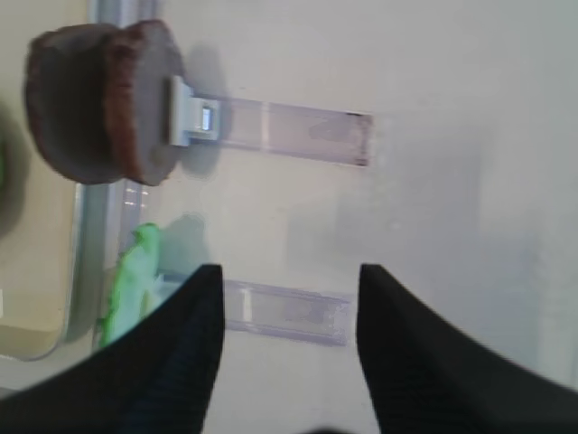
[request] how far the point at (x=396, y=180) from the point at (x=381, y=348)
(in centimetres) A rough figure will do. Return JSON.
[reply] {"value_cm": 21}
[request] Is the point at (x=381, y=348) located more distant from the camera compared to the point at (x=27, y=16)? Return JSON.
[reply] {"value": false}
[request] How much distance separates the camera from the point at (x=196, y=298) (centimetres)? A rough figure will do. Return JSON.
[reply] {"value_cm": 10}
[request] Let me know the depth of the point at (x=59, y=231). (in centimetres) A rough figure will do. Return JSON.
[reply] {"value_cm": 30}
